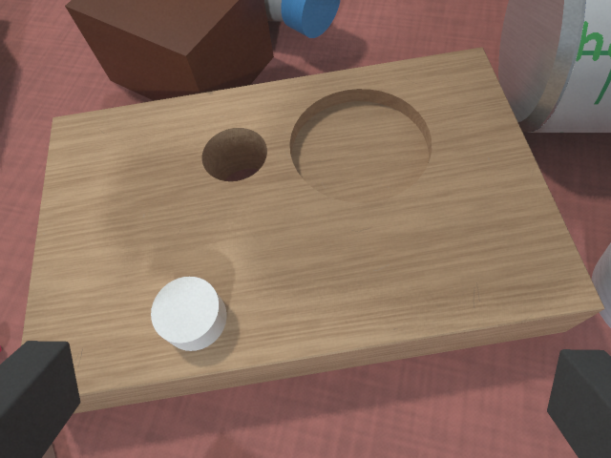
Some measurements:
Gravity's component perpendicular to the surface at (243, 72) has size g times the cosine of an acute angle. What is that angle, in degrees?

90

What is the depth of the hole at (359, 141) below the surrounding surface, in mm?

7

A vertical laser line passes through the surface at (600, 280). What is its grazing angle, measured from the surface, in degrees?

9

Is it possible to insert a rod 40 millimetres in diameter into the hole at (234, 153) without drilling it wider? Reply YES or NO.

NO

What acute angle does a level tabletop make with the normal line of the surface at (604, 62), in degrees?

29

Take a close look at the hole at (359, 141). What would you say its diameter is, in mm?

54

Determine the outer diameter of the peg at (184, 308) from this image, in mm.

21

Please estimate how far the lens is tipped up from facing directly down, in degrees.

27

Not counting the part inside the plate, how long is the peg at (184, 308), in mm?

11

